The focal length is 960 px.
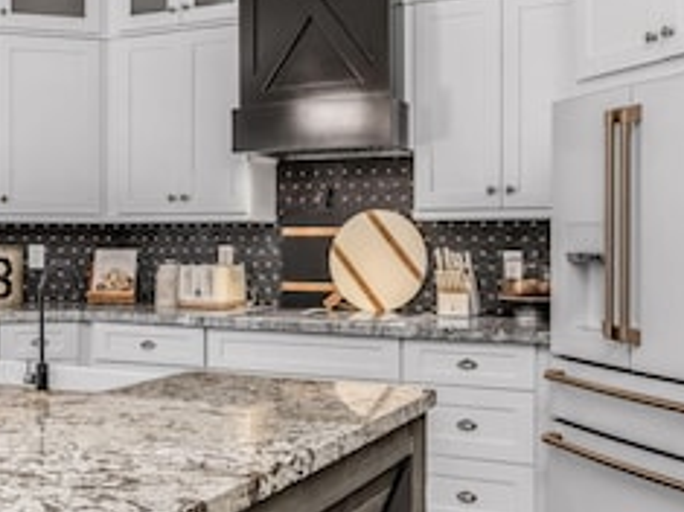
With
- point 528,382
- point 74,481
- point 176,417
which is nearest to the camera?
point 74,481

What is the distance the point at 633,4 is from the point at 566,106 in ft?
1.28

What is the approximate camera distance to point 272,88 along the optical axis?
431 cm

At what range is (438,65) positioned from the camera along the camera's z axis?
4.18 meters

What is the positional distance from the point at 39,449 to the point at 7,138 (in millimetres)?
3559

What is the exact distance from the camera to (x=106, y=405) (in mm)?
1876

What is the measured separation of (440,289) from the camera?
4.30 m

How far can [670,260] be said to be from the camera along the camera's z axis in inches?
116

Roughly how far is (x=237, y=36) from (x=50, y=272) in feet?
5.58

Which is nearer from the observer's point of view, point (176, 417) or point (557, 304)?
point (176, 417)

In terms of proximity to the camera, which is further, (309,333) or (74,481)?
(309,333)

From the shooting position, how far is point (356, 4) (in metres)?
4.15

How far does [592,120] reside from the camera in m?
3.30

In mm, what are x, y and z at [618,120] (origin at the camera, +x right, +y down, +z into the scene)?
(865, -431, 3133)

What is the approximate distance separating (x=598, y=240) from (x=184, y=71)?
7.65 ft

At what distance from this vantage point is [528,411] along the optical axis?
3.73 m

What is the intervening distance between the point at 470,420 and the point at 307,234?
1.35 m

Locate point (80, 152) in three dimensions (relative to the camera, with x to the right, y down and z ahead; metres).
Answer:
(-1.37, -0.54, 4.85)

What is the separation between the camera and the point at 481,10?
4.09 metres

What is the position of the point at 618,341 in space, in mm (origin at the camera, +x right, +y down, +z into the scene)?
(872, 274, 3160)

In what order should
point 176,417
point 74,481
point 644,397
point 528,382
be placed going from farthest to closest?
point 528,382 → point 644,397 → point 176,417 → point 74,481

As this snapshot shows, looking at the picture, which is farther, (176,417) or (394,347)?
(394,347)

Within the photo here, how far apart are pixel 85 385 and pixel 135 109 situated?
257cm
